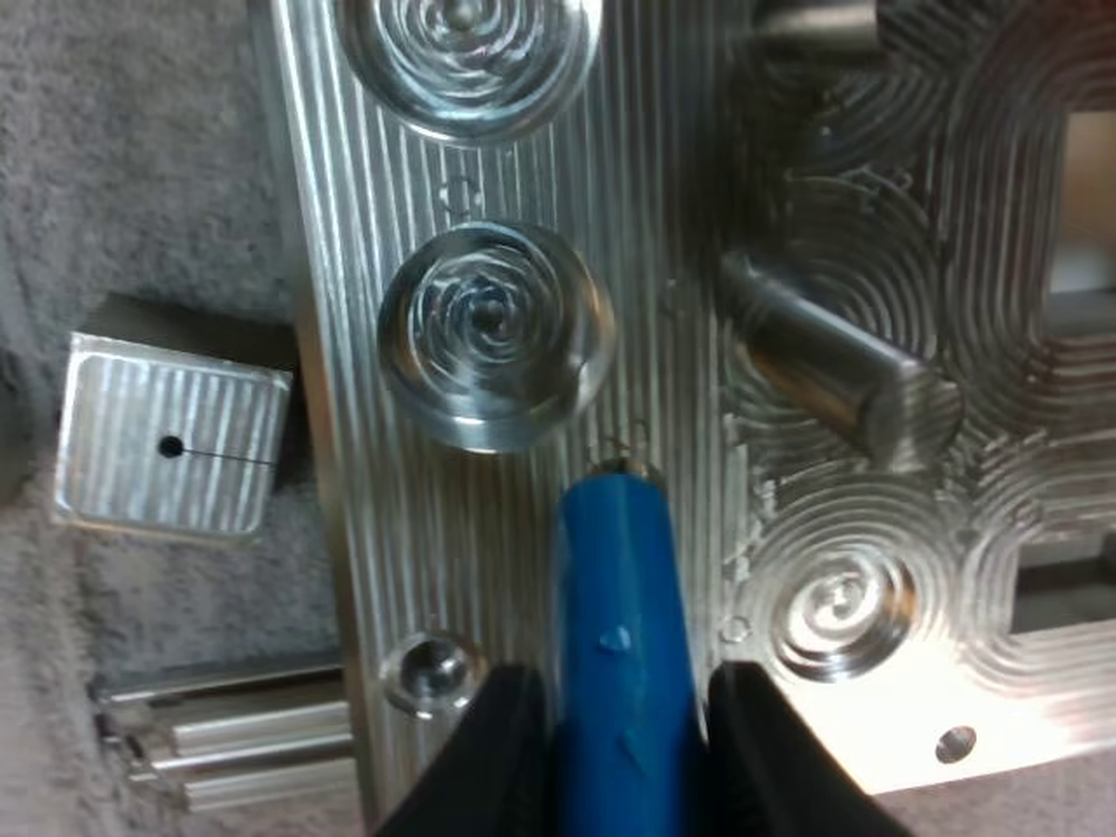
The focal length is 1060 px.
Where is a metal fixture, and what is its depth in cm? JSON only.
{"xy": [340, 264], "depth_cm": 17.3}
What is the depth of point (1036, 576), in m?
0.230
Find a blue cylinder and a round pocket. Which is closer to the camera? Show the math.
Blue cylinder: at (625, 595), depth: about 11.9 cm
Round pocket: at (496, 333), depth: about 18.8 cm
Comparison: 11.9 < 18.8
Closer to the camera: blue cylinder
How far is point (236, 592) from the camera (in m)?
0.251
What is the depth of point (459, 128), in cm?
17.1
